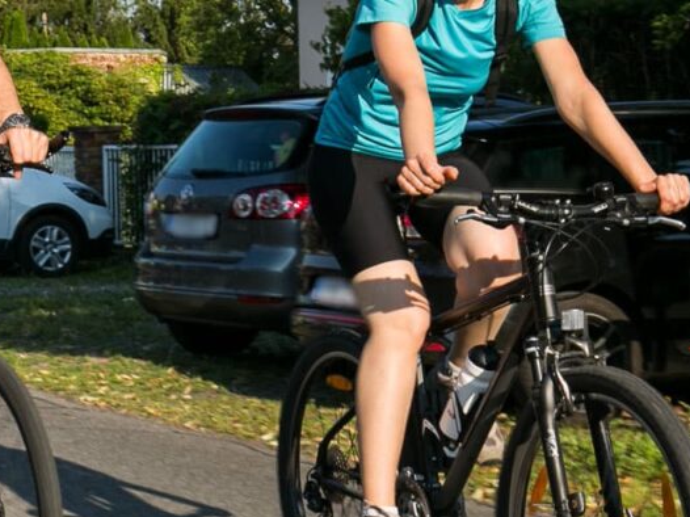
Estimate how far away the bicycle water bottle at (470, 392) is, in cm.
498.8
